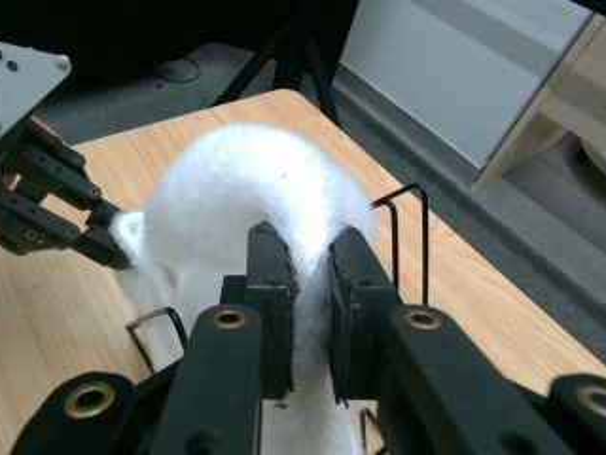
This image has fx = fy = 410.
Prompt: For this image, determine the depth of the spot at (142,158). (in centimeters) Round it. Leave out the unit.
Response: 46

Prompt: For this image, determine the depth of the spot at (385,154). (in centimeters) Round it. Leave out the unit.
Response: 156

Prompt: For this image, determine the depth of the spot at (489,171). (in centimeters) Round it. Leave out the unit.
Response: 143

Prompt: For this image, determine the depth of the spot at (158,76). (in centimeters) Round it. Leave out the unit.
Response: 159

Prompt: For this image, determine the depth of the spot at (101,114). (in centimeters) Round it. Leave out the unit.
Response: 140

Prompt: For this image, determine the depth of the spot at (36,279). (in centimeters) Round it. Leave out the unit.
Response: 34

